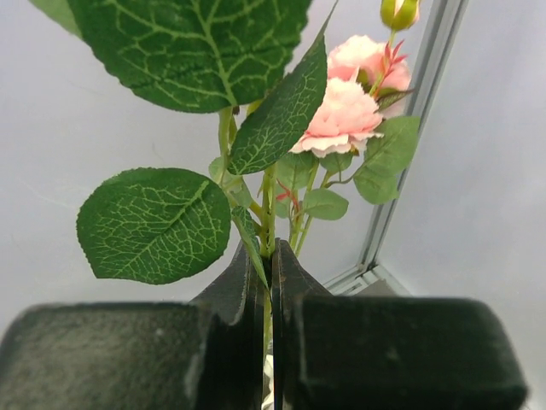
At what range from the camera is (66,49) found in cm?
25.2

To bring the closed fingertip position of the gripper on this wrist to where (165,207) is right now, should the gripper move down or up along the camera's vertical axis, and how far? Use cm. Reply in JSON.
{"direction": "up", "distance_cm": 1.8}

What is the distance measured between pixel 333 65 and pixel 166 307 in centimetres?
25.0

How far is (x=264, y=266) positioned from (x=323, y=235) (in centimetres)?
50.7

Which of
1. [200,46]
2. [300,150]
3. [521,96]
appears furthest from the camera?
[521,96]

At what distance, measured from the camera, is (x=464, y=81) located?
1.465 feet

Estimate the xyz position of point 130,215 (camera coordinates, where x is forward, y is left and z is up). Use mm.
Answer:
(78, 34, -2)

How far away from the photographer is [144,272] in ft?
0.28

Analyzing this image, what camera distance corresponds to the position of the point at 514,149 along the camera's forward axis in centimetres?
42.4

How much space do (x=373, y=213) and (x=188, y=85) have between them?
2.080 ft

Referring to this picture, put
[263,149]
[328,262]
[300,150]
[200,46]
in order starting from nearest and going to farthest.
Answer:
[200,46], [263,149], [300,150], [328,262]

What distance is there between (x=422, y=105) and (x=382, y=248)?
331 mm

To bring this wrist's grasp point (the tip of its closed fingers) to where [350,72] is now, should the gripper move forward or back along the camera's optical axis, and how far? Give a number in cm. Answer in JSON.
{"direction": "forward", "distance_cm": 9.8}

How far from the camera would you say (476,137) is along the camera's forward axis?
46.1cm

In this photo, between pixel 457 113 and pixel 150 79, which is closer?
pixel 150 79

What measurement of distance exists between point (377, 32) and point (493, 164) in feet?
0.79

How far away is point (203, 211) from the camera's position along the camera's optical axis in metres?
0.08

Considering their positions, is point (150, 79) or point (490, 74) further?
point (490, 74)

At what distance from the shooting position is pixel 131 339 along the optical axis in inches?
1.26

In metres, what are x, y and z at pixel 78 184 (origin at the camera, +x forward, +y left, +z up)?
(0.317, 0.186, 0.021)

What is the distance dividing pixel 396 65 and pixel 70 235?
0.34 meters

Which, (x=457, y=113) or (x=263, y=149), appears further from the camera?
(x=457, y=113)

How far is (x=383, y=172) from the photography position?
238mm

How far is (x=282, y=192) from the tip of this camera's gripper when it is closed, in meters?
0.12

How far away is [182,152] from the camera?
0.35m

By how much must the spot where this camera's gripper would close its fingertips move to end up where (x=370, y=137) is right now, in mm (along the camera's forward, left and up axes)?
(85, -71, 67)

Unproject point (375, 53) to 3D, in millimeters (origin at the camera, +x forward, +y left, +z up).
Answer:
(245, -75, 113)
